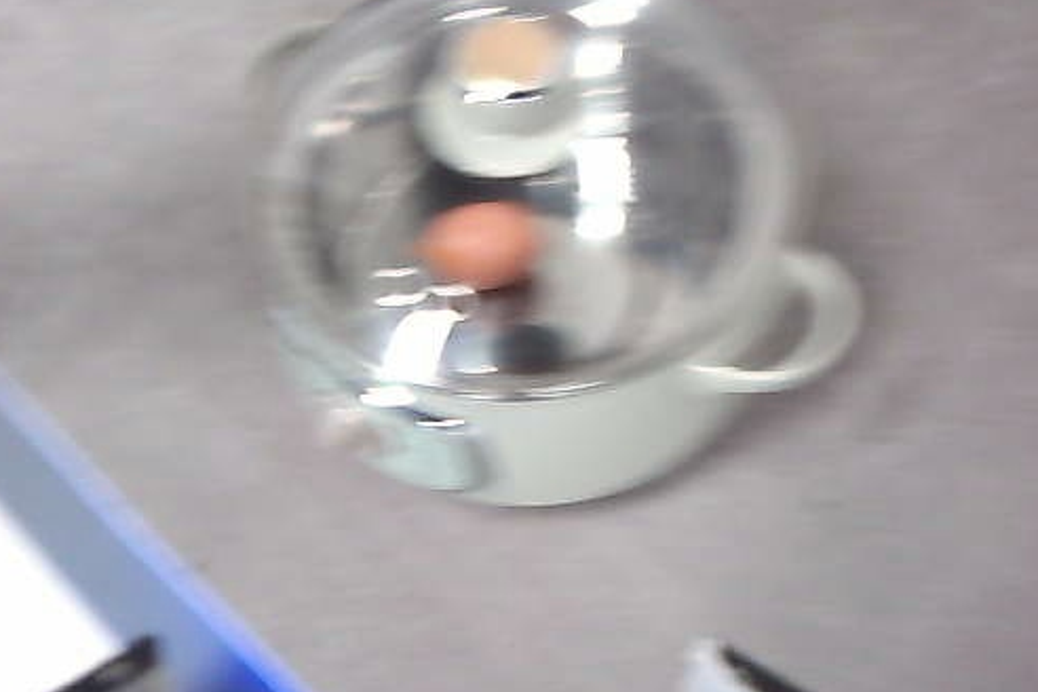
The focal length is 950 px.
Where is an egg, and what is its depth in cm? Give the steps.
Location: (482, 245)
Edge pixels: (476, 203), (484, 289)
Apparent span = sqrt((484 - 476)^2 + (289 - 203)^2) = 86 px
Physical span ≈ 4.0 cm
Distance = focal length * physical span / apparent span = 950 * 4.0 / 86 = 44.2 cm
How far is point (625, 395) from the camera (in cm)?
38.5
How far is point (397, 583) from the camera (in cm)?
49.5
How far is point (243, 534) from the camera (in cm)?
51.5
